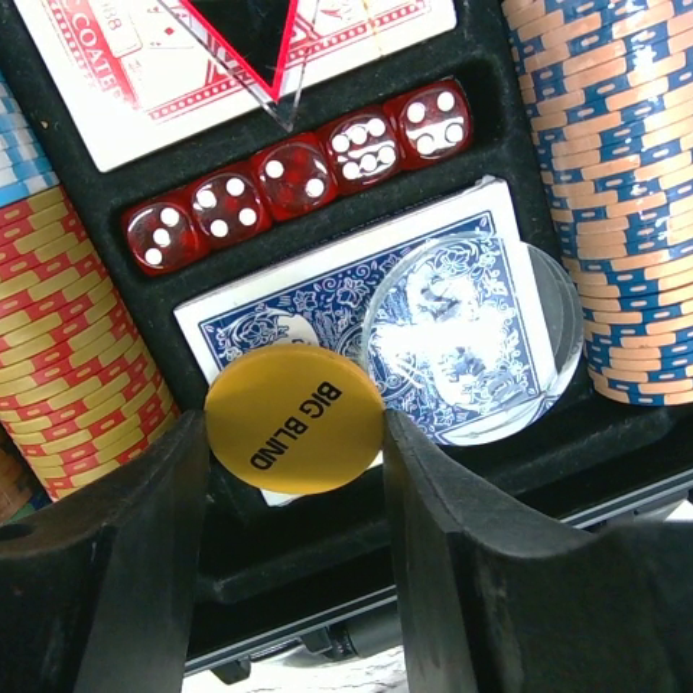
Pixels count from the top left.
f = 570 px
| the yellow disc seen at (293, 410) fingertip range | 0.3 inches. |
